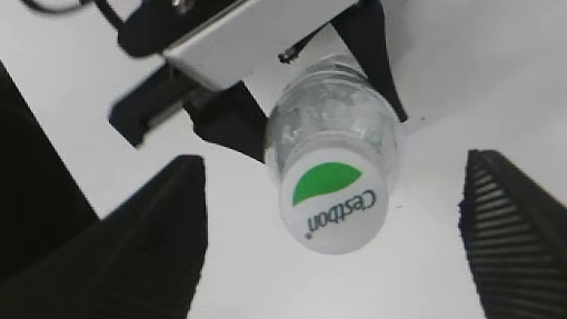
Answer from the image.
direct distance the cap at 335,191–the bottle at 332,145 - 1.3 cm.
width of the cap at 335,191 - 3.0 cm.
